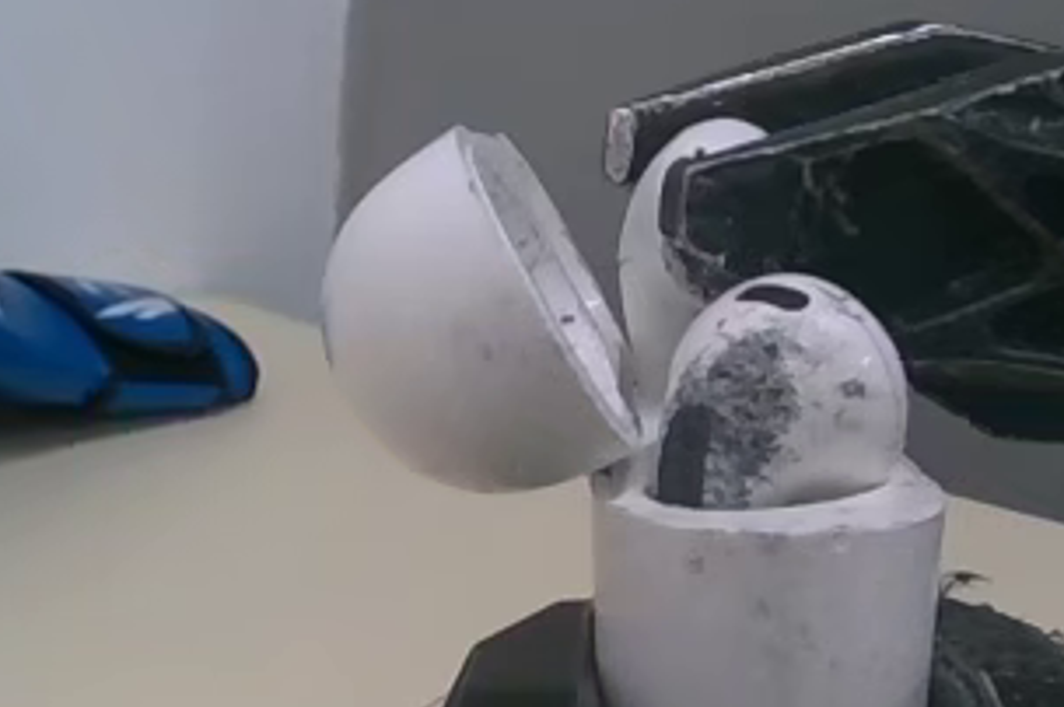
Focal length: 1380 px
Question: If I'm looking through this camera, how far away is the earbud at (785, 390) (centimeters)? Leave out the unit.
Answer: 7.3

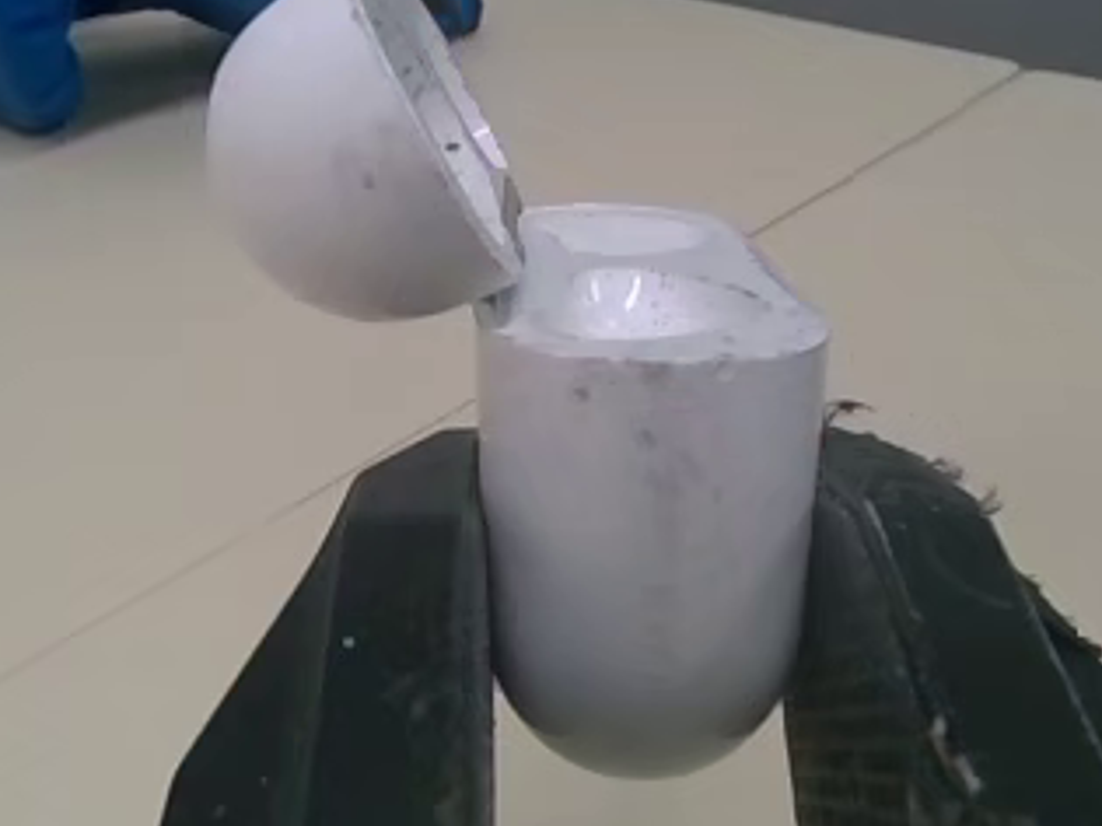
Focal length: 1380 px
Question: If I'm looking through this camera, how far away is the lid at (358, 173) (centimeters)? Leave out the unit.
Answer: 7.2

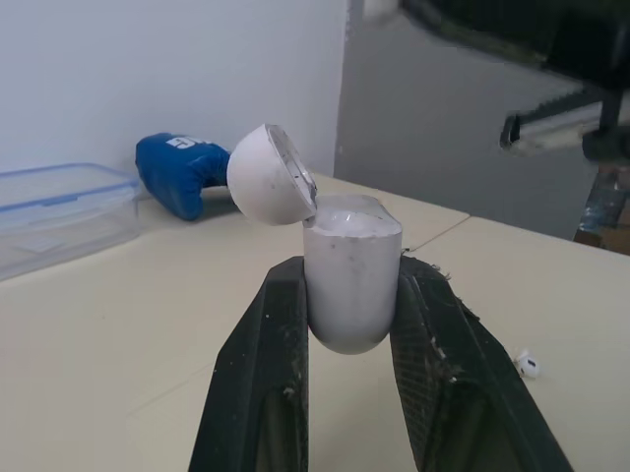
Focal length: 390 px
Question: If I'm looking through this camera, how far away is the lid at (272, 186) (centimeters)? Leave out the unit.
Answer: 7.1

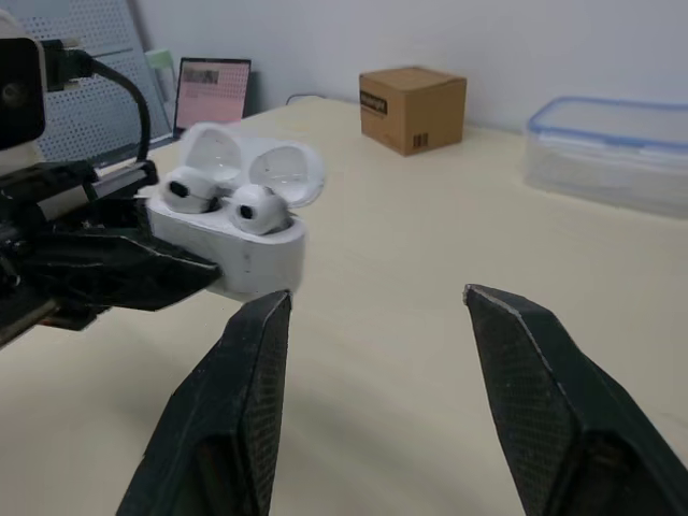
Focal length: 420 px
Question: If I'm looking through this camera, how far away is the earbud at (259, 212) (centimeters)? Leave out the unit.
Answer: 12.9

